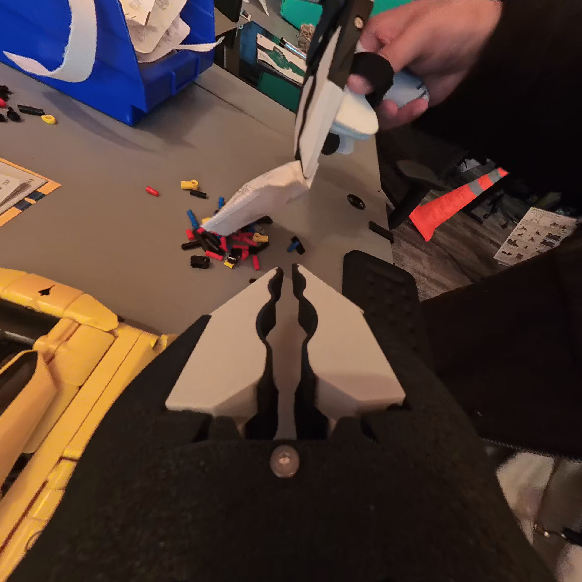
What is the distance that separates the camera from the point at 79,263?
172 mm

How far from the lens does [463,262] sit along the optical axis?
7.058ft

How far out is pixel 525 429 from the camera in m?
0.179

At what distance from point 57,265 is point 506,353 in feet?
1.167

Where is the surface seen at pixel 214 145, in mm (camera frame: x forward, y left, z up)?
(311, 97, 186)

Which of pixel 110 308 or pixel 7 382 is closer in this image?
pixel 7 382

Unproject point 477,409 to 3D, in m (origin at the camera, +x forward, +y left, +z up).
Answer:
(0.206, -0.158, -0.101)

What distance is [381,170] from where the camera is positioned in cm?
101.2

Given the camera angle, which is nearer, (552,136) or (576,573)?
(576,573)

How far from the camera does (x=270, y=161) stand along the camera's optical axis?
0.348 m

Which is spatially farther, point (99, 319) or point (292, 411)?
point (292, 411)

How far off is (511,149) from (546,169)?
0.046 m

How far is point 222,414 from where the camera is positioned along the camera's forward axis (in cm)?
6.3

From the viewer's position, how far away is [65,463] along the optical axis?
3.58 inches

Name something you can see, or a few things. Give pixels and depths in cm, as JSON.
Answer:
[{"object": "blue bin", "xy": [118, 79], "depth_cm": 22.5}, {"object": "instruction booklet", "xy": [18, 188], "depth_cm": 17.9}, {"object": "bag", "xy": [261, 201], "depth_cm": 17.2}, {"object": "yellow lego vehicle", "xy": [63, 346], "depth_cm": 10.5}]

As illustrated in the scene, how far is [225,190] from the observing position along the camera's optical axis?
0.275 m

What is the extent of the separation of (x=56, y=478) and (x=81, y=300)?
71mm

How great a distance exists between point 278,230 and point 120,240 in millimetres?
152
